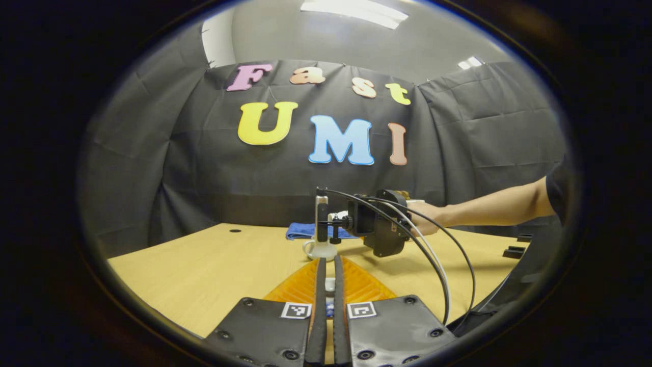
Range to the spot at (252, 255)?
Somewhere near 16 in.
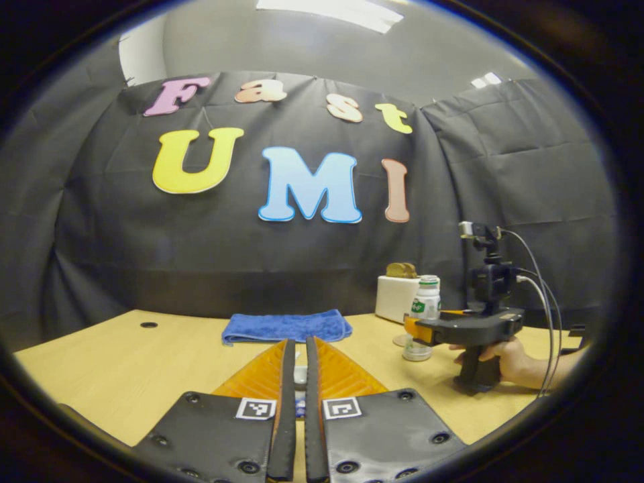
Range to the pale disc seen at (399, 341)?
Somewhere near 19 in.
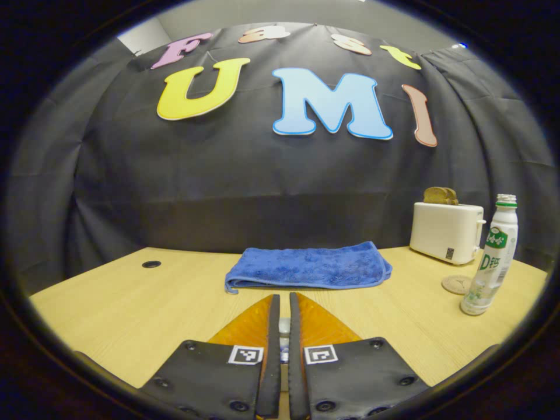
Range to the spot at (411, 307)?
Somewhere near 8 in.
